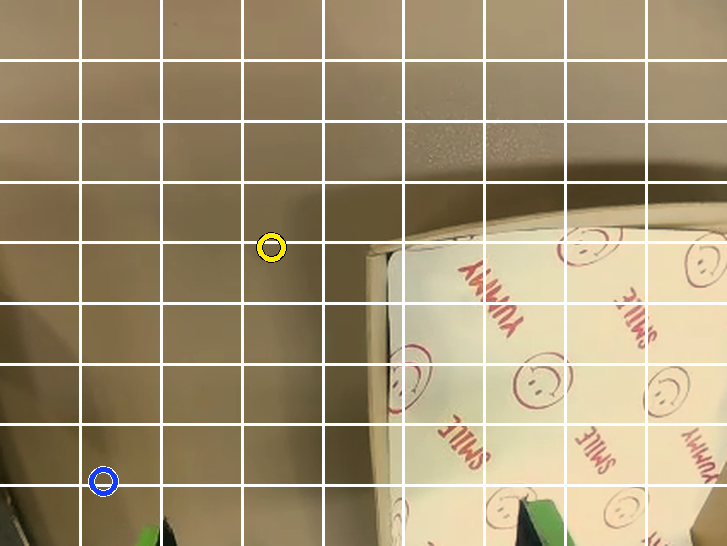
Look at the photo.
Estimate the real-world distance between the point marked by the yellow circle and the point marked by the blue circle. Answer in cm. 8.3 cm
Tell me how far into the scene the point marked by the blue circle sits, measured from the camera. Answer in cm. 15.7 cm
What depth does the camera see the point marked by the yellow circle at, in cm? 14.6 cm
